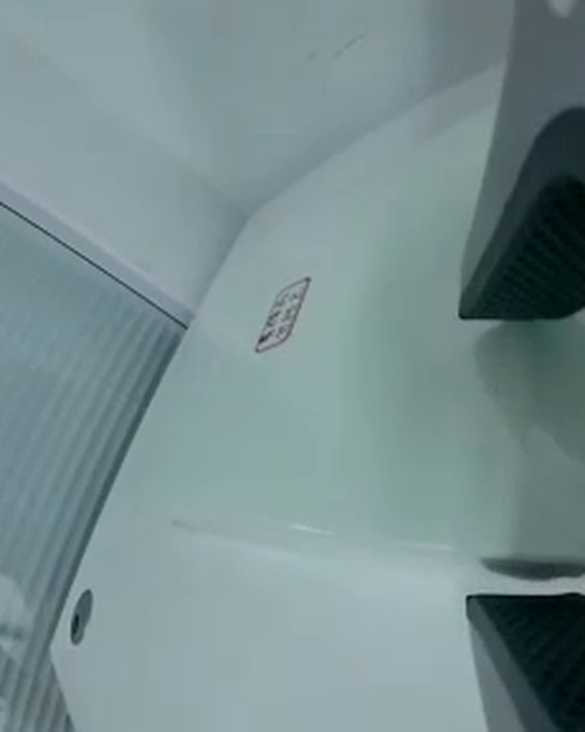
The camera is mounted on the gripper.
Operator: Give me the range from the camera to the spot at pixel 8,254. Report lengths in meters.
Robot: Depth: 0.466 metres.
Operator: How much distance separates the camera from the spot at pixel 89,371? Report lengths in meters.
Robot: 0.511 metres or so.
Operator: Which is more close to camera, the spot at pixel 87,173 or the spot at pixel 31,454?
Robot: The spot at pixel 31,454, I think.
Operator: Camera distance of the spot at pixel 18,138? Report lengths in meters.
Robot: Maybe 0.487 metres.
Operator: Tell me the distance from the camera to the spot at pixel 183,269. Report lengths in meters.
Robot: About 0.629 metres.
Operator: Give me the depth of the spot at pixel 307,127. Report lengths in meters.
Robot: I'd estimate 0.578 metres.
